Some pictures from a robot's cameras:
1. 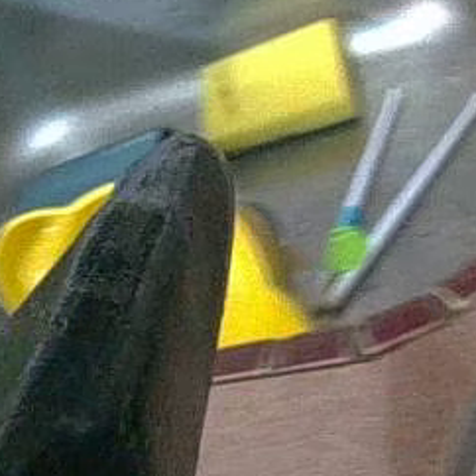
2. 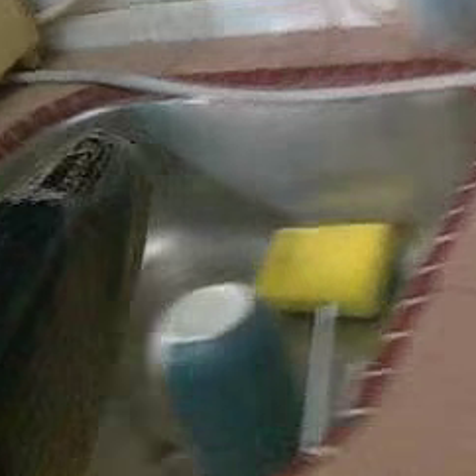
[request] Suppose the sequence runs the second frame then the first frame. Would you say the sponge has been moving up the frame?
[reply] yes
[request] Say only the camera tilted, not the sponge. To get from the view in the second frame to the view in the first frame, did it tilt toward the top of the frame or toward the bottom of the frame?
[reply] toward the bottom of the frame
